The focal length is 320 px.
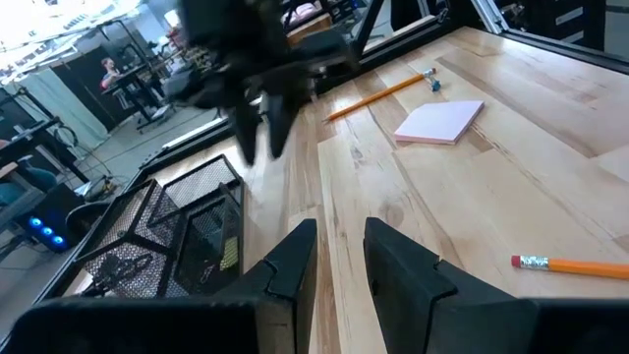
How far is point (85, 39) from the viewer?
4324 millimetres

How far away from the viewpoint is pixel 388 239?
0.288 feet

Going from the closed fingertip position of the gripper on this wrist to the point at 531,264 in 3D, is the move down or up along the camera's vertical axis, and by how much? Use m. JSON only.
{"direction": "down", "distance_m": 0.035}

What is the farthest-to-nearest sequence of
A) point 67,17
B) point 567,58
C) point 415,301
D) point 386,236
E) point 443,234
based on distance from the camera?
1. point 67,17
2. point 567,58
3. point 443,234
4. point 386,236
5. point 415,301

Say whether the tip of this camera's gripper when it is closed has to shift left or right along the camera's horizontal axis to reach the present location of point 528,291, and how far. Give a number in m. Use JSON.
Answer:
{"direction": "right", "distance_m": 0.122}

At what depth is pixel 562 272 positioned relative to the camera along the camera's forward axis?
0.197 m

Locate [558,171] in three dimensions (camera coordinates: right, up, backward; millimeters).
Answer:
(196, 7, -255)

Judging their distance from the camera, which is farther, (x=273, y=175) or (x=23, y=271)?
(x=23, y=271)

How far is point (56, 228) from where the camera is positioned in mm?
2892

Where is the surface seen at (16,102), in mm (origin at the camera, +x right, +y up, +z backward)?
(-3258, 834, -3420)

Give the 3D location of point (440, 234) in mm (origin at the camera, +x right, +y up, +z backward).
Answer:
(101, -45, -258)

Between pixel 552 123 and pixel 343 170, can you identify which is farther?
pixel 343 170

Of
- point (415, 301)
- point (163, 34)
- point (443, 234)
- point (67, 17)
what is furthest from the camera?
point (163, 34)

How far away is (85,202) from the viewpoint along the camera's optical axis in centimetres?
332.6

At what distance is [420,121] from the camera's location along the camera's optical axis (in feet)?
1.273

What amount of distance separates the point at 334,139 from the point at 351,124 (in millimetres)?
37

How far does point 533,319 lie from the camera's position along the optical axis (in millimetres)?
37

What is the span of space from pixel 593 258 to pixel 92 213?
711 millimetres

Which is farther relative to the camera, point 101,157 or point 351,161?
point 101,157

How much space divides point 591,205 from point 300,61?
24.5 centimetres

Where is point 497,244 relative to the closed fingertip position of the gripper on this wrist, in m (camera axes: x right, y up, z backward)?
(0.122, -0.028, -0.121)

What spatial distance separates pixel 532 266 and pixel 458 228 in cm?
6.0

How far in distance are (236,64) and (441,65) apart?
0.368 meters

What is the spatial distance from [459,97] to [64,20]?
549.1 cm

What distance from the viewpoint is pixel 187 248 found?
1.152 ft

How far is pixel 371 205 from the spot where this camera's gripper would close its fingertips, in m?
0.216

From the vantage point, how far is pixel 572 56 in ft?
1.180
